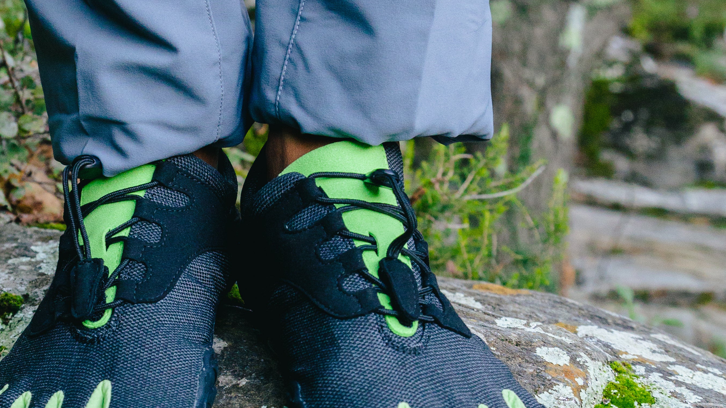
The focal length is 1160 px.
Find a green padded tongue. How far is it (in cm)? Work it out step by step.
Pixel: (358, 192)
Edge pixels: (333, 144), (413, 331)
Apparent size = √((413 − 333)² + (331 − 144)²) = 203 px
True size ≈ 9.5 cm
Distance = focal length × true size ÷ apparent size = 1160 × 9.5 ÷ 203 = 54.3 cm
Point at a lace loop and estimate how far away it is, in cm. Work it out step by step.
Pixel: (406, 242)
Edge pixels: (352, 172), (461, 335)
Apparent size = √((461 − 352)² + (335 − 172)²) = 196 px
True size ≈ 9.0 cm
Distance = focal length × true size ÷ apparent size = 1160 × 9.0 ÷ 196 = 53.3 cm
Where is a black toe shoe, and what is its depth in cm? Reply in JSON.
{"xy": [381, 352], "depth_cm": 50.0}
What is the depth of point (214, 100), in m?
0.567
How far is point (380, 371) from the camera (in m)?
0.493
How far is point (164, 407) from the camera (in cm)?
48.7
